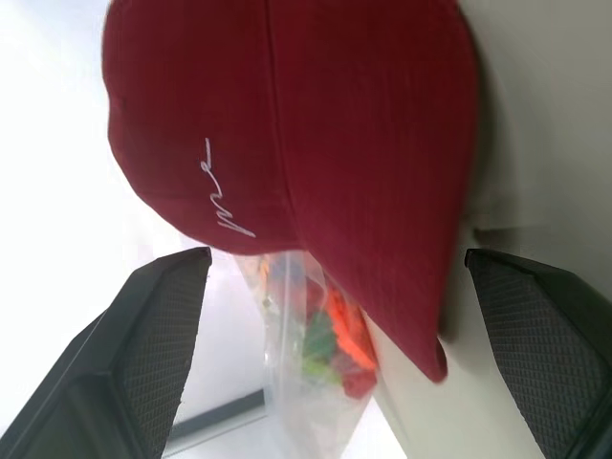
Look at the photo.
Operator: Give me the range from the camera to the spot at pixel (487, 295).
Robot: approximately 92 millimetres
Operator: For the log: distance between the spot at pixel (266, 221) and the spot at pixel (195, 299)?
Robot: approximately 84 millimetres
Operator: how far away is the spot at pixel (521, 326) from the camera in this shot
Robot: approximately 77 millimetres
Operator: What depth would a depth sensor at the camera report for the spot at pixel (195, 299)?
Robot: approximately 93 millimetres
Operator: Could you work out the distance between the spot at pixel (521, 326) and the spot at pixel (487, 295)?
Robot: approximately 15 millimetres
